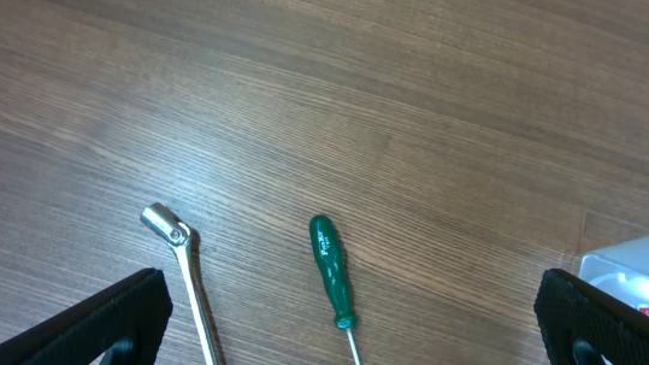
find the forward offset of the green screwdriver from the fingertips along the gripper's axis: Projected onto the approach axis, the distance from the fingertips to the green screwdriver comes to 13.3 cm.
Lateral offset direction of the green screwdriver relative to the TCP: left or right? To reach the green screwdriver, the hand has to go left.
